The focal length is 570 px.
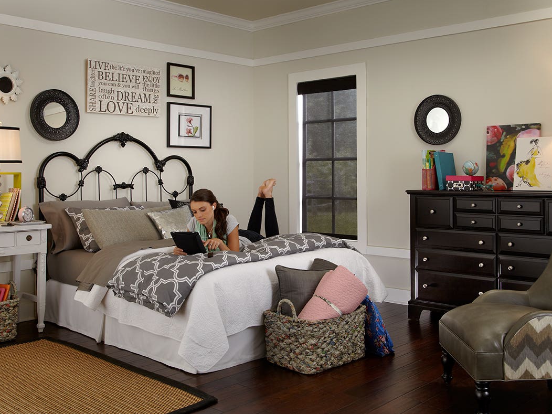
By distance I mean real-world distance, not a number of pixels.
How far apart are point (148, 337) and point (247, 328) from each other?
2.09 feet

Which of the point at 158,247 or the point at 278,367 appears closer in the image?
the point at 278,367

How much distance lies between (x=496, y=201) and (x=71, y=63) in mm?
3597

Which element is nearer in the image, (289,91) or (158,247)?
(158,247)

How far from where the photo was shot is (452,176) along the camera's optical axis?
452cm

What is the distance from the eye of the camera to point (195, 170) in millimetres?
5854

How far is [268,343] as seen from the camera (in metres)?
3.48

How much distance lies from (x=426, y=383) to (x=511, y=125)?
2.31m

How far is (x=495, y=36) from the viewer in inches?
180

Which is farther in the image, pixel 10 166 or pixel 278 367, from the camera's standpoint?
pixel 10 166

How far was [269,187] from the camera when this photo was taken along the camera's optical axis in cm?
510

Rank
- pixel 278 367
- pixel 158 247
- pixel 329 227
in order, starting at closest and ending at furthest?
pixel 278 367 → pixel 158 247 → pixel 329 227

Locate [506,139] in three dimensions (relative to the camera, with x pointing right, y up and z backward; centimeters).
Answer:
(181, 53, -448)

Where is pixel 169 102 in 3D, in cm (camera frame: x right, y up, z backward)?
(-103, 101, -560)

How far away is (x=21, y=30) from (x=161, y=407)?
10.8 feet

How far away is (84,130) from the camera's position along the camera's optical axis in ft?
16.4

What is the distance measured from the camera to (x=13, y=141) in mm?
4152

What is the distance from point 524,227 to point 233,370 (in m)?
2.20

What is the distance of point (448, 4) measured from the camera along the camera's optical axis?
4.82m

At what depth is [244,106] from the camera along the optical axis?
6.31 m

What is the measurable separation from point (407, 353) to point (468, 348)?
1015 mm

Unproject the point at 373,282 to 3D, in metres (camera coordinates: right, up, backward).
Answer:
(0.73, -0.56, -4.25)

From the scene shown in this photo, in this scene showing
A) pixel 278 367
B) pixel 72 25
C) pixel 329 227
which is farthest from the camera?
pixel 329 227
